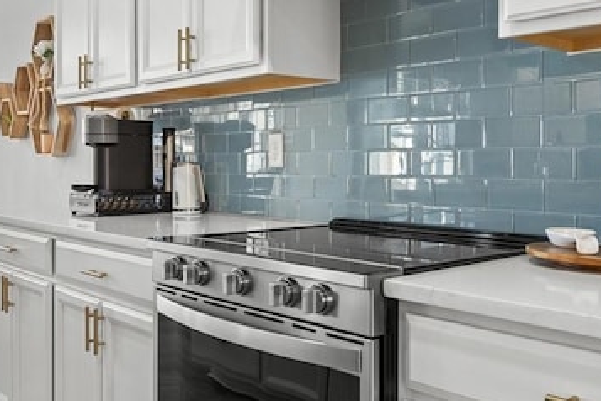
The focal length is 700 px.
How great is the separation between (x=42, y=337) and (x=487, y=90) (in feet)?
5.82

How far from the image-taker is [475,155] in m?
1.88

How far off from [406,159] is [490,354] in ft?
3.16

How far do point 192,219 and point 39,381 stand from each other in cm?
82

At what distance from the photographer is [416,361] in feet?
4.29

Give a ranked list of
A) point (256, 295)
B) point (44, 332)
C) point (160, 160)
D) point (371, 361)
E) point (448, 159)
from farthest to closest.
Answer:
point (160, 160) → point (44, 332) → point (448, 159) → point (256, 295) → point (371, 361)

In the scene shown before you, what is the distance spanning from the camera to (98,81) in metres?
2.80

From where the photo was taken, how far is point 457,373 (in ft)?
4.05

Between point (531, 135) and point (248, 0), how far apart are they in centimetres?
91

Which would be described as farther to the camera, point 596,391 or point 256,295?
point 256,295

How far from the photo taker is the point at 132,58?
2600 millimetres

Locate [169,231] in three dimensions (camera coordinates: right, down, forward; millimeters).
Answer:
(-401, 94, 2134)

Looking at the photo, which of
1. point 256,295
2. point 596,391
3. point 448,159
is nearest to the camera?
point 596,391

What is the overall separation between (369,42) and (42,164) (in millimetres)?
2832

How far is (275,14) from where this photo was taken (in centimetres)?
207

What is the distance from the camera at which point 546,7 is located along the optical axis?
1386mm

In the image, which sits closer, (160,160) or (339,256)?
(339,256)

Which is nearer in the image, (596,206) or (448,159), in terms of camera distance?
(596,206)

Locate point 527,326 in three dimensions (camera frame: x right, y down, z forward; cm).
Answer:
(36, 20, 113)

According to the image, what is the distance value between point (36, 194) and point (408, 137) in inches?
121

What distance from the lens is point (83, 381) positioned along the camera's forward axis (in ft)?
7.60

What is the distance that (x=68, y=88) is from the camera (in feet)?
9.88

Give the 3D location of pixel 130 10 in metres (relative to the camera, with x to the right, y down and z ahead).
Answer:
(-0.64, -0.71, 2.58)
